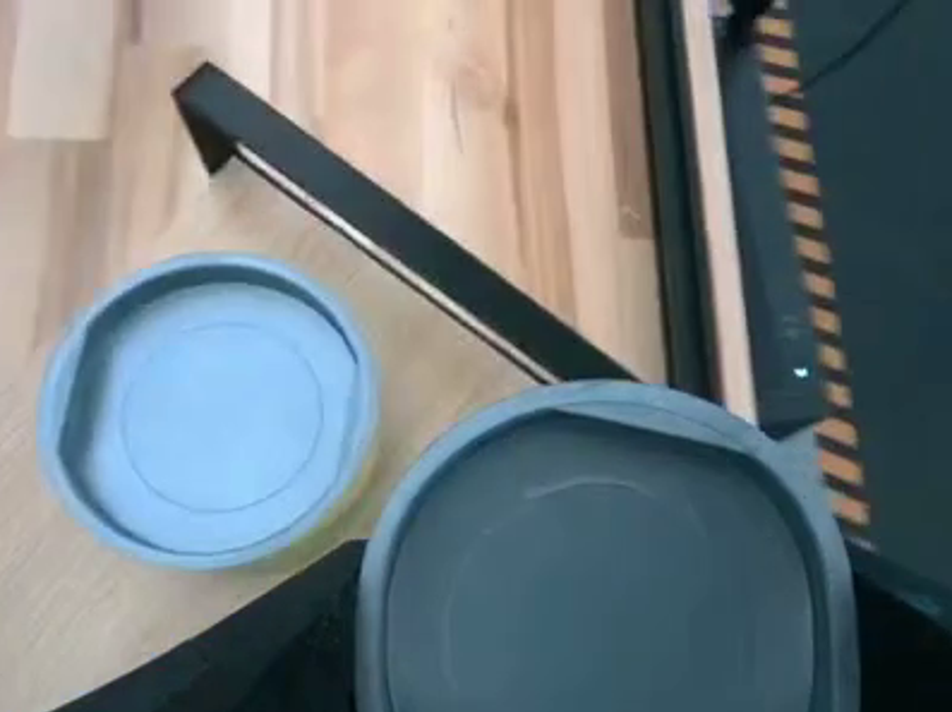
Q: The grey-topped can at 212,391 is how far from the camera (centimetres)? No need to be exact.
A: 16 cm
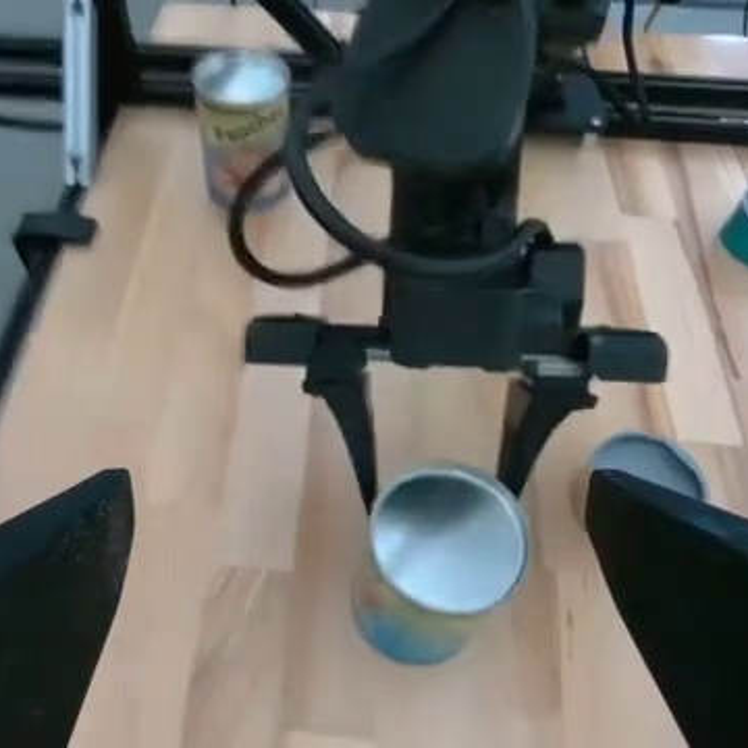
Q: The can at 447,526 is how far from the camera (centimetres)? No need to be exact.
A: 28 cm
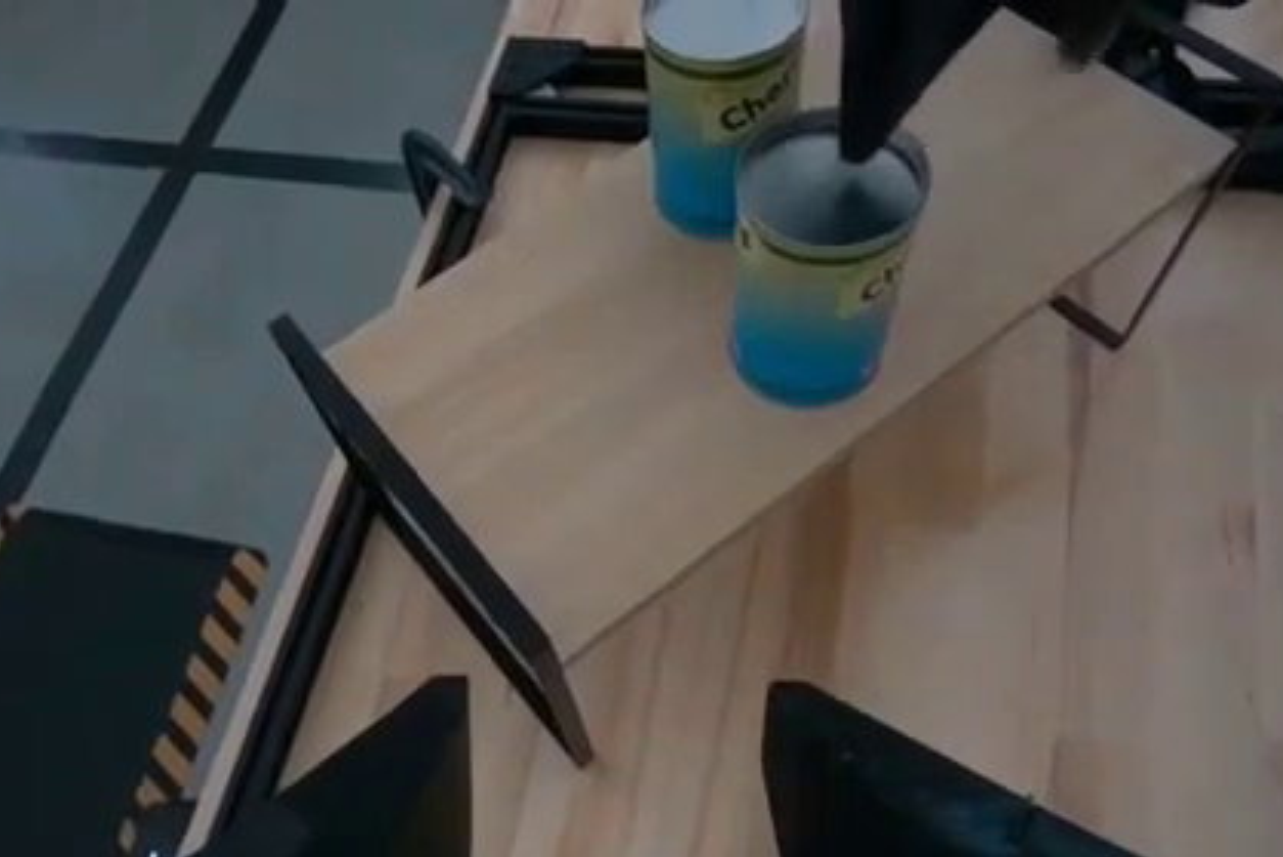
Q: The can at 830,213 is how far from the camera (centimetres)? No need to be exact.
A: 35 cm
